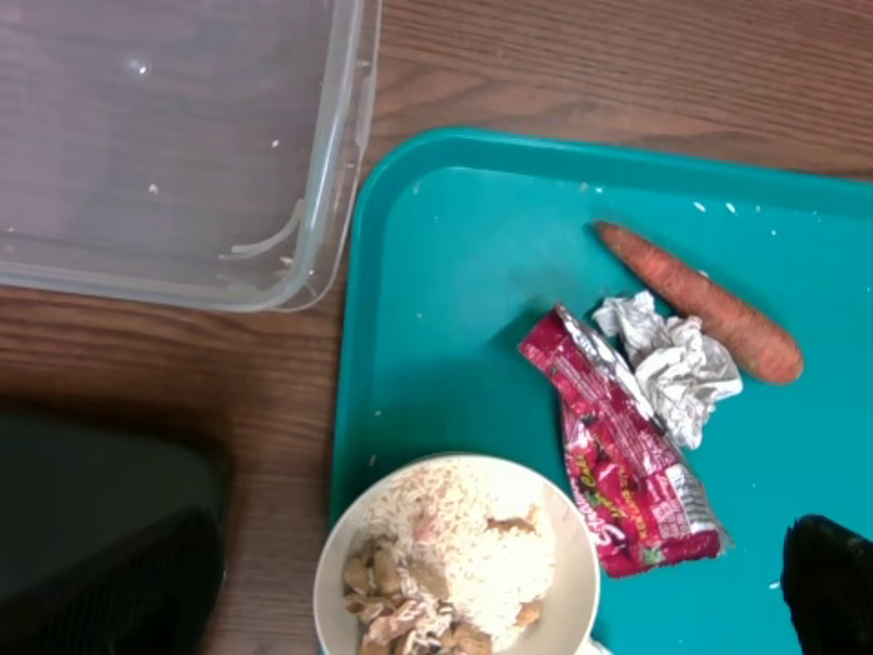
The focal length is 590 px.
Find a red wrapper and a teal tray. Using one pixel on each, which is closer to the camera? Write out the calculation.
Red wrapper: pixel (639, 492), depth ~ 27.1 cm
Teal tray: pixel (870, 262), depth ~ 32.0 cm
Depths: 27.1 < 32.0
Closer to the camera: red wrapper
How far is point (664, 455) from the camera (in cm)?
25.8
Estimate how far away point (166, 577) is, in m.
0.080
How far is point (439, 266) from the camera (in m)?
0.281
